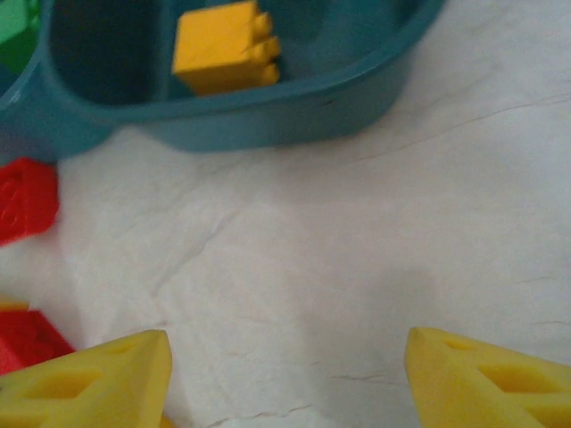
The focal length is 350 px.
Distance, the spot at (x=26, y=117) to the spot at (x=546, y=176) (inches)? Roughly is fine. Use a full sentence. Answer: In the real scene, the spot at (x=26, y=117) and the spot at (x=546, y=176) are separated by 9 inches, point to point.
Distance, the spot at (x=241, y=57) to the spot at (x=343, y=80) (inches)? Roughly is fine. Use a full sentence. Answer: In the real scene, the spot at (x=241, y=57) and the spot at (x=343, y=80) are separated by 3 inches, point to point.
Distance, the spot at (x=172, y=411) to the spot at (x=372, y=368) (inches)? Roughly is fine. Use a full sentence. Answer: In the real scene, the spot at (x=172, y=411) and the spot at (x=372, y=368) are separated by 4 inches, point to point.
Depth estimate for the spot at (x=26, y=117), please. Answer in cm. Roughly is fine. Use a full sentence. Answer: The distance between the lens and the spot at (x=26, y=117) is 16 centimetres.
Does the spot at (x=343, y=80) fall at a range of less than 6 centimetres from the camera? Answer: no
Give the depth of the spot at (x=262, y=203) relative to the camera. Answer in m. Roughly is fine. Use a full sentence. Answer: The spot at (x=262, y=203) appears at a camera distance of 0.18 metres.
